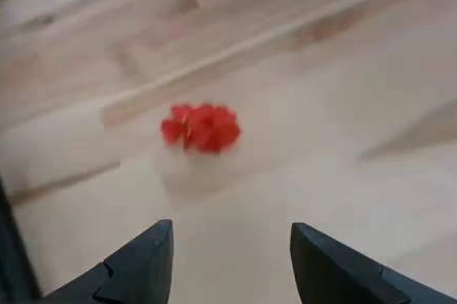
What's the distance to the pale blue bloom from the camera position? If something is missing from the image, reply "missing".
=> missing
how long the red bloom in real life
If something is missing from the image, reply "missing".
=> 56mm.
